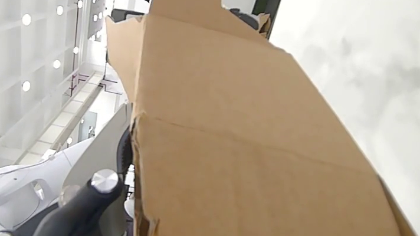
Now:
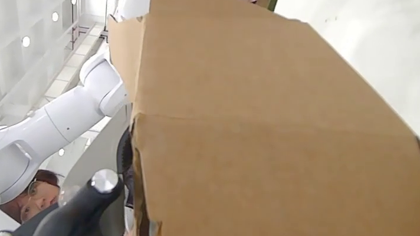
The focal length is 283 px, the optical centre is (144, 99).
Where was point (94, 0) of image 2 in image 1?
[95, 51]
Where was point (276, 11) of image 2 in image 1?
hidden
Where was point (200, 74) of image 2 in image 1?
moved
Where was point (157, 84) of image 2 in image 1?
moved
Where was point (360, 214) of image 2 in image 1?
moved
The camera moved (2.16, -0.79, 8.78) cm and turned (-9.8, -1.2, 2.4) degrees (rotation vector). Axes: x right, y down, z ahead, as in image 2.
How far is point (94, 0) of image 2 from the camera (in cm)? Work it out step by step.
Match in image 1: (95, 51)
Lens distortion: small
Without the rotation = (95, 51) rotated by (9.8, 1.2, -2.4) degrees = (96, 2)
Parallax in x = 96 - 94 = 2 px, too small to triangulate
Depth: about 703.3 cm
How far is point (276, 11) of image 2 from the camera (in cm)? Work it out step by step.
Match in image 1: hidden, so can't triangulate
Depth: about 55.9 cm
